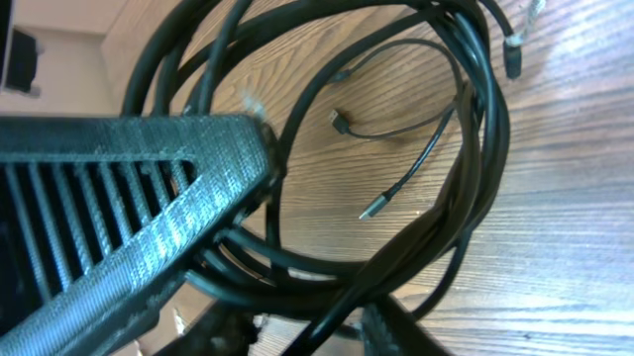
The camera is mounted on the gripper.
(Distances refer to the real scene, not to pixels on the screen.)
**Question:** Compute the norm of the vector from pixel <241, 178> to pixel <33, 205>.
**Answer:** 4.5 cm.

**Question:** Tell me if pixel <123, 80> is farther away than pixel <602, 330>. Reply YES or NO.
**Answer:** YES.

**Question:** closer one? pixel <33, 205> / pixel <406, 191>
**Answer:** Pixel <33, 205>.

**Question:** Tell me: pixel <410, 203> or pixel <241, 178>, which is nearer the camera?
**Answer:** Pixel <241, 178>.

